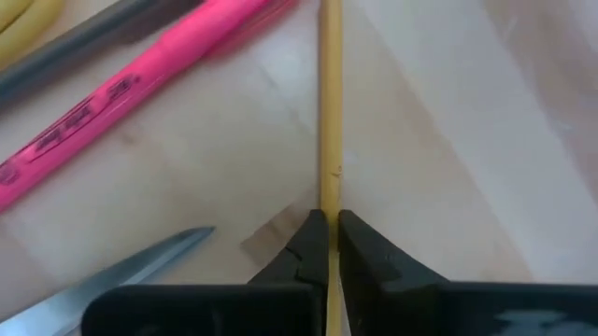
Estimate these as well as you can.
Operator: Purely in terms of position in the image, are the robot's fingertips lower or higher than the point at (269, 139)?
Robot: lower
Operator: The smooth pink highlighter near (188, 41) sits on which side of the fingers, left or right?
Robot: left
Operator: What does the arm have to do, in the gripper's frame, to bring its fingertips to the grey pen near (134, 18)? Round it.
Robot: left 6 centimetres, up 7 centimetres and forward 1 centimetre
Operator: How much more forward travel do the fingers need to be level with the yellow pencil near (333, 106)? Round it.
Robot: 1 centimetre
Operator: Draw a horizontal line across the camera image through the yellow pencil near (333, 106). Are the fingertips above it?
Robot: no
